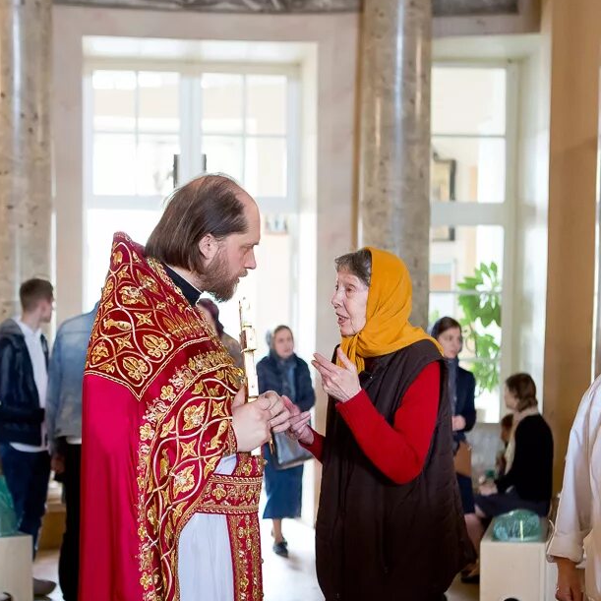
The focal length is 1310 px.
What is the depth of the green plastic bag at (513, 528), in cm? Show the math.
Opposite edges: (490, 526), (545, 526)
Physical size ≈ 32.1 cm
Apparent size = 545 − 490 = 55 px
Depth = focal length × physical size ÷ apparent size = 1310 × 32.1 ÷ 55 = 764.6 cm
